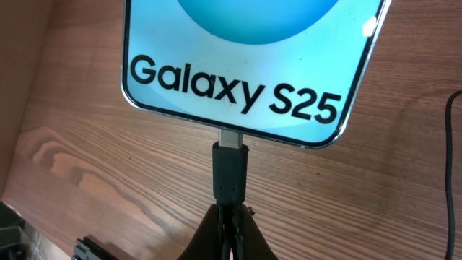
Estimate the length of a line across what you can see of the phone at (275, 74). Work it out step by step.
Actual size ≈ 6.9 cm
Edges: (122, 74), (363, 74)
Size in the image = 363 - 122 = 241 px
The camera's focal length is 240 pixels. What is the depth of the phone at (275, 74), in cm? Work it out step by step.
Distance = focal length × actual size / size in the image = 240 × 6.9 / 241 = 6.9 cm
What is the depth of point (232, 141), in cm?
8.3
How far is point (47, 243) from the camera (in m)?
1.67
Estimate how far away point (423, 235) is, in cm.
24.4
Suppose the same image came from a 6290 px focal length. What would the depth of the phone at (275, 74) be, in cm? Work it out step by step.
Distance = focal length × actual size / size in the image = 6290 × 6.9 / 241 = 180.1 cm
